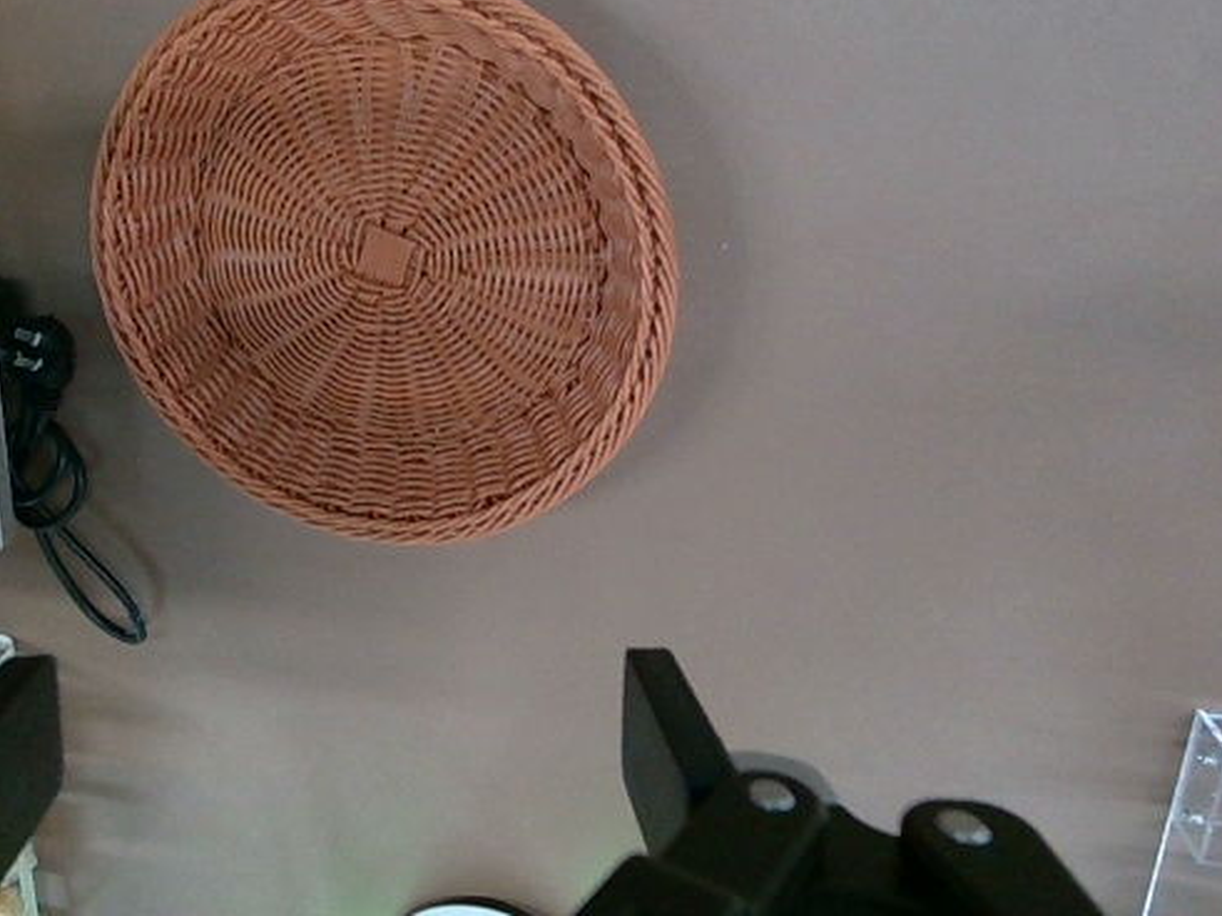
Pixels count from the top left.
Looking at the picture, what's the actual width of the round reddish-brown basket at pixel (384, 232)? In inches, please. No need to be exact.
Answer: 11 in
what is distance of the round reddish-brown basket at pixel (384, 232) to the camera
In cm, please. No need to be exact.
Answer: 50 cm
